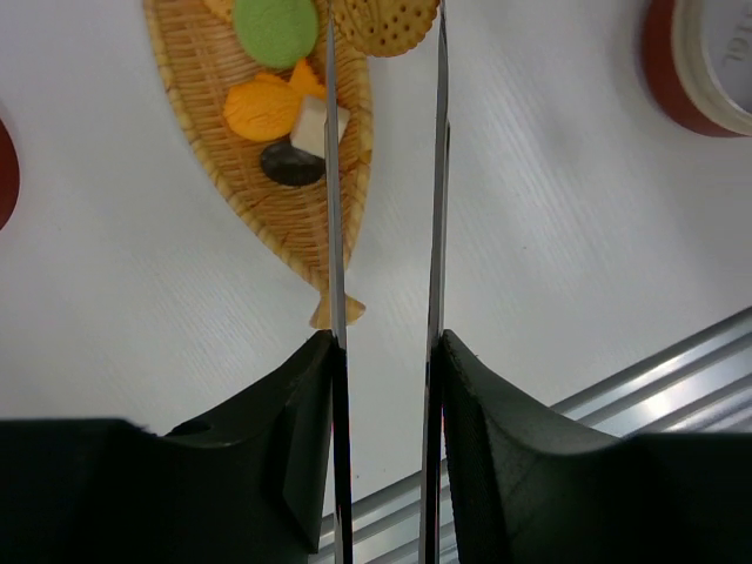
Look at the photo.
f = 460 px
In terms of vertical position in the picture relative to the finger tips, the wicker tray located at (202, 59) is further up.
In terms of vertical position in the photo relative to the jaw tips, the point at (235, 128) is further up.
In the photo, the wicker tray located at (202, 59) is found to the left of the gripper.
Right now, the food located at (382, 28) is 13 cm from the gripper tips.
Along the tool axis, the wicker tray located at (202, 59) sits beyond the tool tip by 18 cm.
